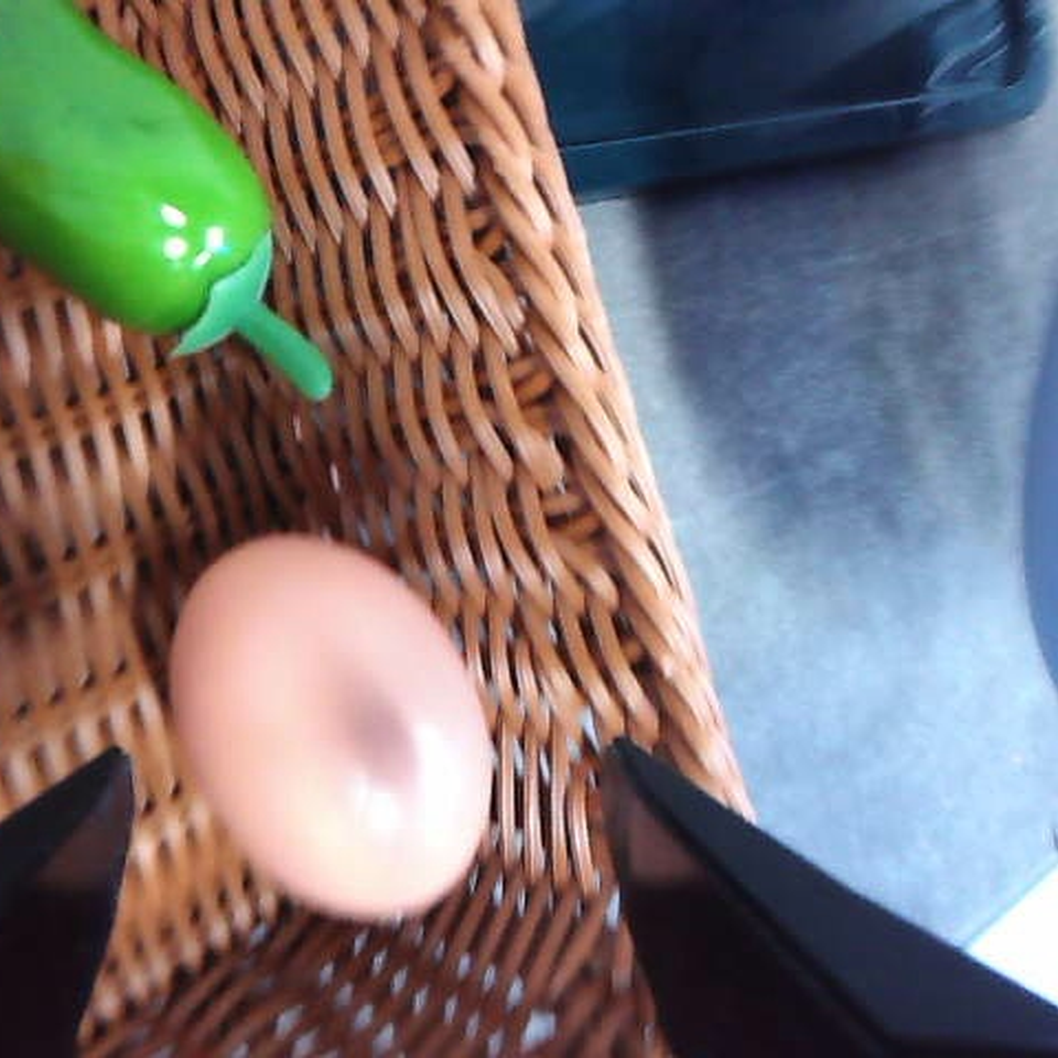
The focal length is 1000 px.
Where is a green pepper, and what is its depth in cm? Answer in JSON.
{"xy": [62, 142], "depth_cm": 13.0}
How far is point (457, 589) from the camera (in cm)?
16.8
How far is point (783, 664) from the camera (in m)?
0.254
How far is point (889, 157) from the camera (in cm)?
28.0
